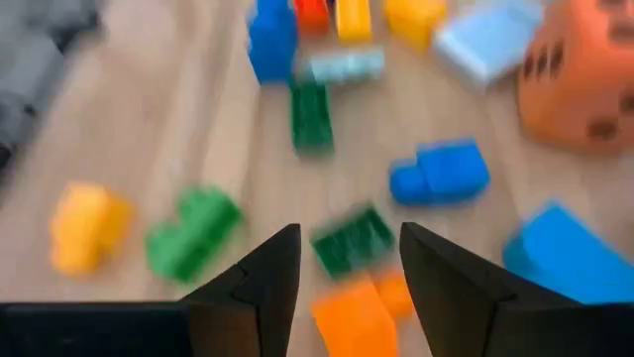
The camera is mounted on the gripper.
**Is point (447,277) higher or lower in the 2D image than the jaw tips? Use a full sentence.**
In the 2D image, point (447,277) appears lower than the jaw tips.

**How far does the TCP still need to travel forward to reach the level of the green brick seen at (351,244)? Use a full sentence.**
Looking down the gripper's axis, the fingertips are behind the green brick seen at (351,244) by 7.8 centimeters.

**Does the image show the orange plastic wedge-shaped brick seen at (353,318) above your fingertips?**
No.

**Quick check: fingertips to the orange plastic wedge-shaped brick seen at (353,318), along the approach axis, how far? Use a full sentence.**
The approach-axis offset between the TCP and the orange plastic wedge-shaped brick seen at (353,318) is 3.7 centimeters.

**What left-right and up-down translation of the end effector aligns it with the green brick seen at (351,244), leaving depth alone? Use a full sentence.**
For the TCP to aim directly at the green brick seen at (351,244), the required in-plane correction is 0.9 centimeters to the right and 5.2 centimeters down.

